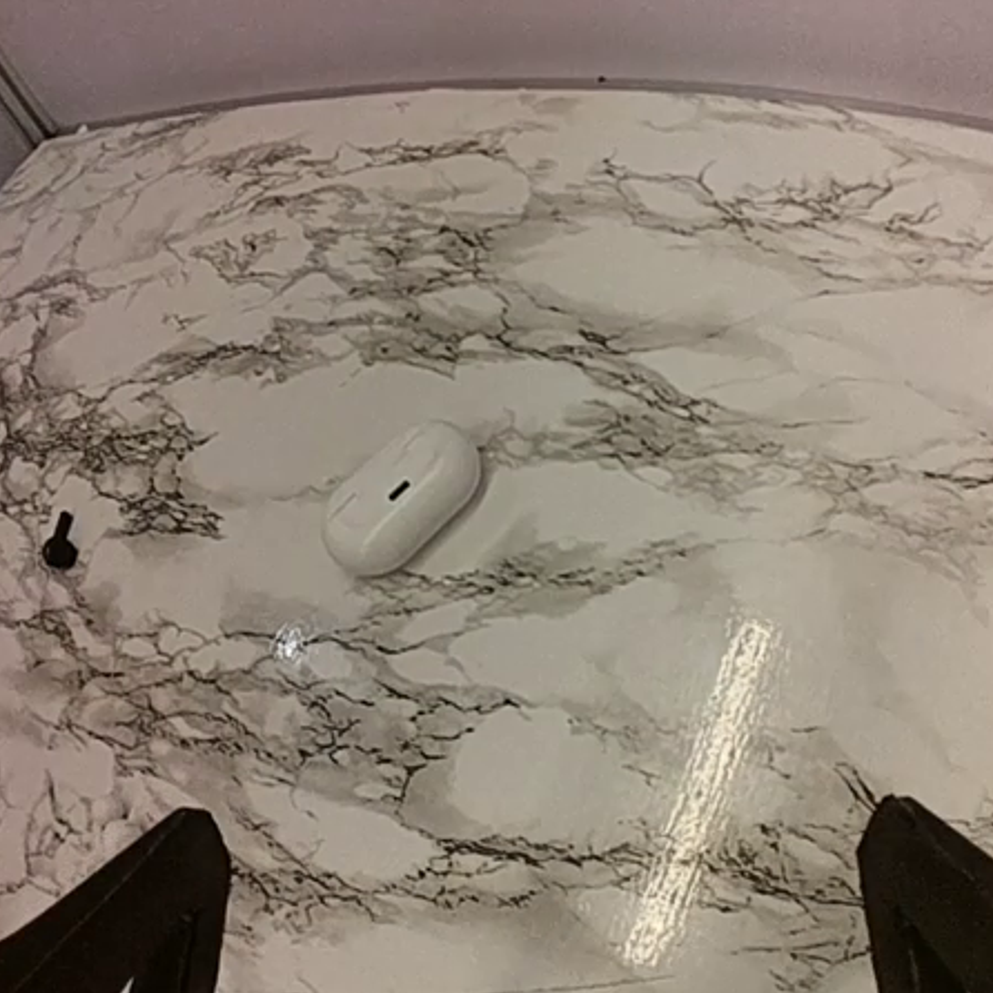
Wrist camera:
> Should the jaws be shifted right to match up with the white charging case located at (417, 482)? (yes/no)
No.
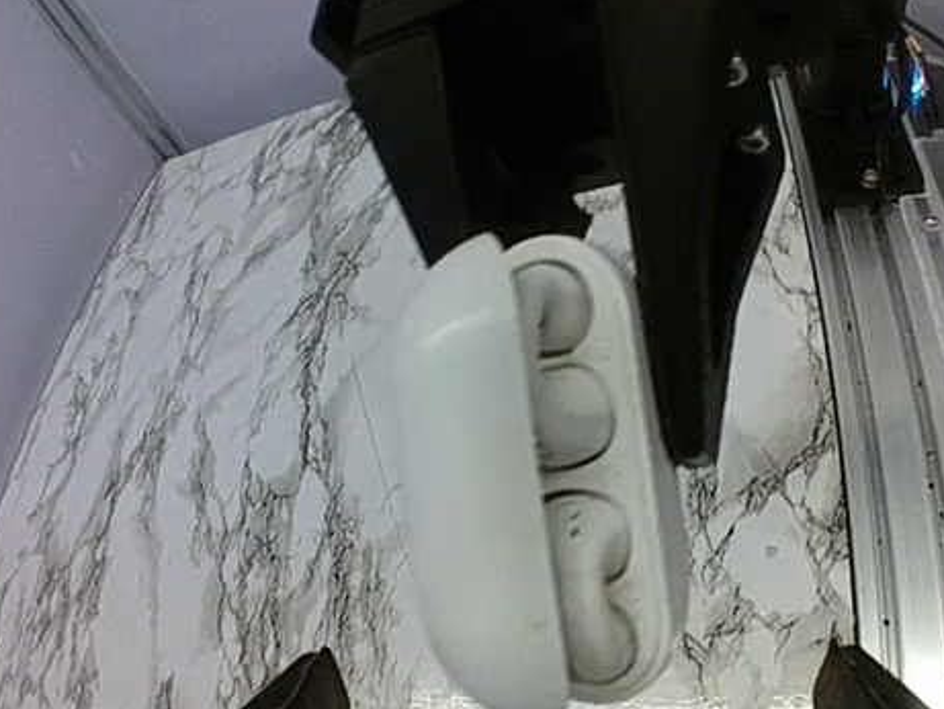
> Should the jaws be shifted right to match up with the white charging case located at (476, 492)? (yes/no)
No.
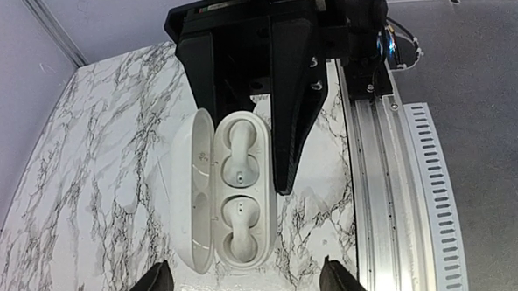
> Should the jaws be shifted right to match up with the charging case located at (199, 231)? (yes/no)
No.
